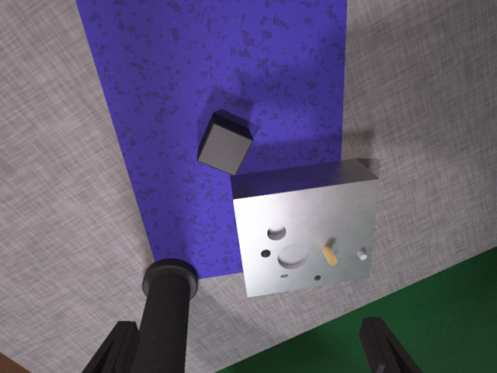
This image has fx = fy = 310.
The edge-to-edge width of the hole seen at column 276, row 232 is 2.6 centimeters.
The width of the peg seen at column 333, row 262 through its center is 1.1 centimeters.
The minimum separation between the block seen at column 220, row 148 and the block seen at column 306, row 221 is 2.2 centimeters.
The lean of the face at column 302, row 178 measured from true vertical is 0 degrees.
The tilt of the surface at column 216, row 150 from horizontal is 0 degrees.
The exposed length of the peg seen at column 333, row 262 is 2.8 centimeters.
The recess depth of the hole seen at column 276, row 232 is 1.3 centimeters.
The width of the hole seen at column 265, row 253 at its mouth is 1.4 centimeters.
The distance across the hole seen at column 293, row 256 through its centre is 4.6 centimeters.
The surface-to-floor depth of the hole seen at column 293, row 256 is 0.9 centimeters.
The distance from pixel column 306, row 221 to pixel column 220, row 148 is 15.0 centimeters.
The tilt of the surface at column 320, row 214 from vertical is 90 degrees.
